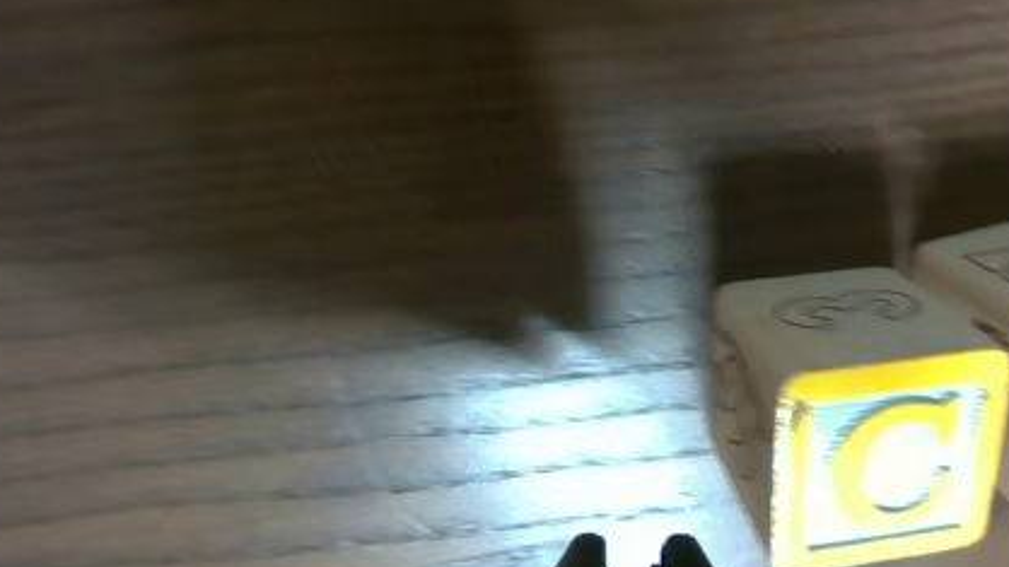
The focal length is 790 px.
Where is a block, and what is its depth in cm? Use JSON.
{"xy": [858, 377], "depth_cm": 9.5}
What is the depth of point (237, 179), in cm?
10.2
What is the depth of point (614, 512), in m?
0.13
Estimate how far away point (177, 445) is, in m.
0.11
